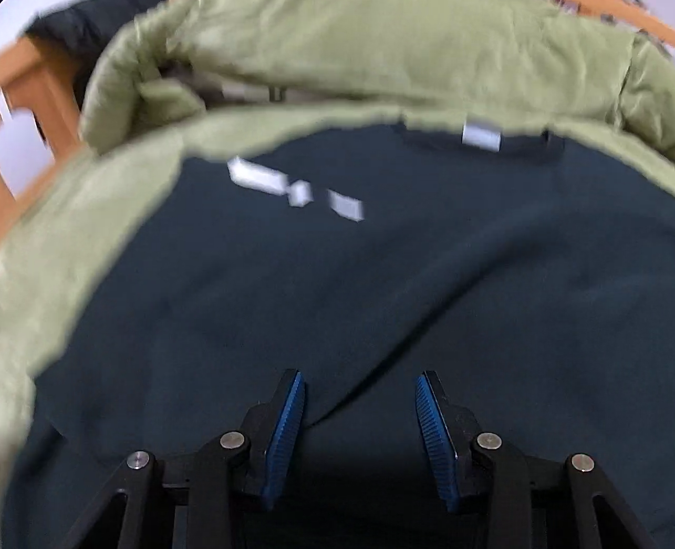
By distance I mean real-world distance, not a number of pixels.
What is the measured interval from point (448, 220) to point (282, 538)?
6.94 inches

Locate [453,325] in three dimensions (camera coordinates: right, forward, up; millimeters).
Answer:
(49, 128, -21)

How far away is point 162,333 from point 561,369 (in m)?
0.19

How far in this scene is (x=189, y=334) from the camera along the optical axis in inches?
5.80

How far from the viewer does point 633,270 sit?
0.422ft

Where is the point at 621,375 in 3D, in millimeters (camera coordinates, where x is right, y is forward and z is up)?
(126, 98, -43)

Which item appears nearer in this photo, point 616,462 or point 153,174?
point 616,462

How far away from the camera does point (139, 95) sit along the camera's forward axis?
0.43 m

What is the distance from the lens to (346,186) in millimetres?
221

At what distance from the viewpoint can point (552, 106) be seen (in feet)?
0.97

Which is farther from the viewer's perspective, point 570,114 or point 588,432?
point 570,114

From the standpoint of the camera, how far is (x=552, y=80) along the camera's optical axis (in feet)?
0.96

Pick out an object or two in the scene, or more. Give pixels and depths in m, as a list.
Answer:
- pale neck label [483, 137]: 0.258 m
- black T-shirt [406, 282]: 0.145 m

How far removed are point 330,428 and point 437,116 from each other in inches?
12.81

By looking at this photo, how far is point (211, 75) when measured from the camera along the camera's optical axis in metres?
0.42

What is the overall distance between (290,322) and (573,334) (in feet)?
0.43

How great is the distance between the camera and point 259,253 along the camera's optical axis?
17.5 centimetres

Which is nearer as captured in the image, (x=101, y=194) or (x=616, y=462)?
(x=616, y=462)
